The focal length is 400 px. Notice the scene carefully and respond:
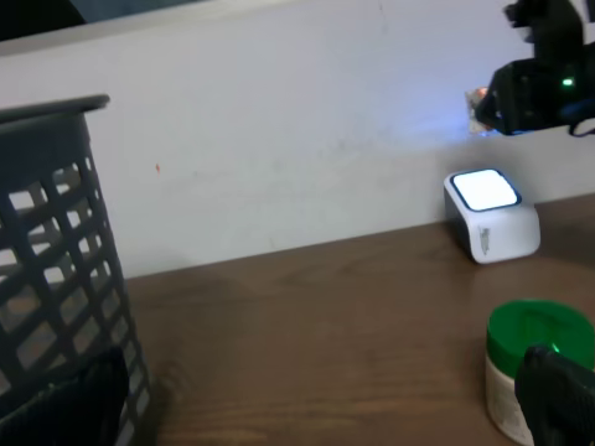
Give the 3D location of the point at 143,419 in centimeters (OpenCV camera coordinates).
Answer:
(-12.2, 15.6, 32.3)

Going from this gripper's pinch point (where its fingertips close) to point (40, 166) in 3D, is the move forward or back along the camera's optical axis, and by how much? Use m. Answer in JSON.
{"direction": "forward", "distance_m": 0.134}

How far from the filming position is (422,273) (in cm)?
49.9

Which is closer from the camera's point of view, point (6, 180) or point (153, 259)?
point (6, 180)

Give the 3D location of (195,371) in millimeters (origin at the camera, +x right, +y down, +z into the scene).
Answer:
(-106, 154, 422)

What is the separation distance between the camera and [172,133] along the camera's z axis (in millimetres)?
584

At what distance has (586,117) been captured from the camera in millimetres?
322

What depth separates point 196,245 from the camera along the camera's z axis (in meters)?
0.648

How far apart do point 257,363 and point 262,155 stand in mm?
300

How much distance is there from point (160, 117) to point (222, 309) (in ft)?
0.926

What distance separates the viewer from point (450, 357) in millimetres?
362

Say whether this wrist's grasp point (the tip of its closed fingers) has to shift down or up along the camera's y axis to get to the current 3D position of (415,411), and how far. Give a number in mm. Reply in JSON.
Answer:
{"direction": "down", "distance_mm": 119}

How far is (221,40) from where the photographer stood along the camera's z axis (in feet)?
1.763

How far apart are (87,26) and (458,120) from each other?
526 millimetres

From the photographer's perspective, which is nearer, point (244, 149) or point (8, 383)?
point (8, 383)

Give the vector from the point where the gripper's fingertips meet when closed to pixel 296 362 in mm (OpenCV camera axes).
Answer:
(-5, 105, 307)

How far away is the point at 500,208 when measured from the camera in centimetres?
47.5

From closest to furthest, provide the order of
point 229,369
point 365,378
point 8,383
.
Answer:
point 8,383 < point 365,378 < point 229,369

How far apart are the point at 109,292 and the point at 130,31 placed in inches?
15.63

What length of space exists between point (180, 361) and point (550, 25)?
48.1 centimetres

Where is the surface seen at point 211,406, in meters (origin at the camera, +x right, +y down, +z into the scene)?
(-0.079, 0.169, 0.372)

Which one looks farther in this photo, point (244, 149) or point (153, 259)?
point (153, 259)

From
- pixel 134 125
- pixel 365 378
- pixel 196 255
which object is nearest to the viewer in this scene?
pixel 365 378

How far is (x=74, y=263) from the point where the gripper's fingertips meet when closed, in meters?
0.214

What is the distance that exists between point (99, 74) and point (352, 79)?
344 millimetres

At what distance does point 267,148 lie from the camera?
58.5cm

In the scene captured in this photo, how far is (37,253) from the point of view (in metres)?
0.244
